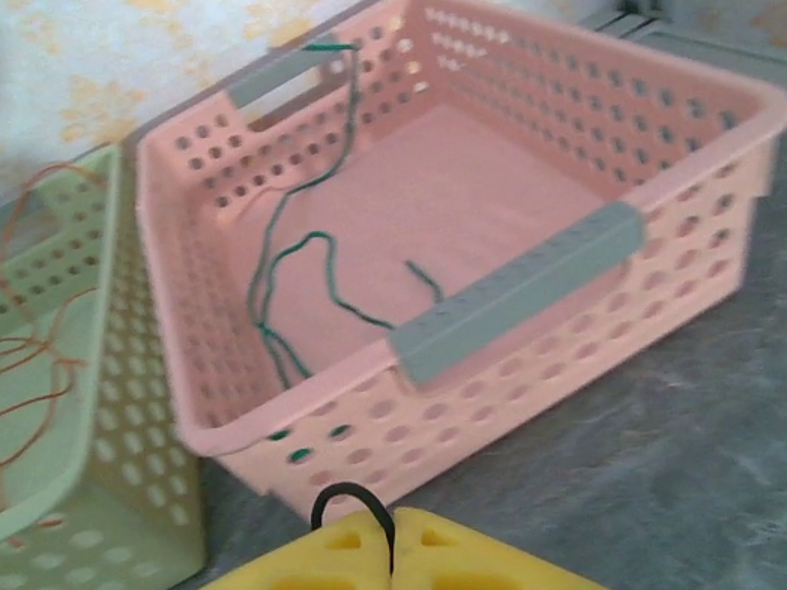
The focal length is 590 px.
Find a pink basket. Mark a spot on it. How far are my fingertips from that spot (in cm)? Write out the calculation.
Where the fingertips would meet: at (394, 537), depth ~ 9.3 cm
Pink basket: at (571, 174), depth ~ 31.2 cm
Ahead = object depth - fingertip depth = 31.2 - 9.3 = 21.9 cm
Right of the fingertips ~ 9.5 cm
Down from the fingertips ~ -11.1 cm
Total distance = sqrt(ahead**2 + right**2 + down**2) = sqrt(21.9**2 + 9.5**2 + (-11.1)**2) = 26.3 cm
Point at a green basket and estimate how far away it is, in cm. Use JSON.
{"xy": [96, 532], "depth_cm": 19.2}
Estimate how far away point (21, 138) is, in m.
0.385
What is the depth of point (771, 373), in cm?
20.6
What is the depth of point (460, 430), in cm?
20.8
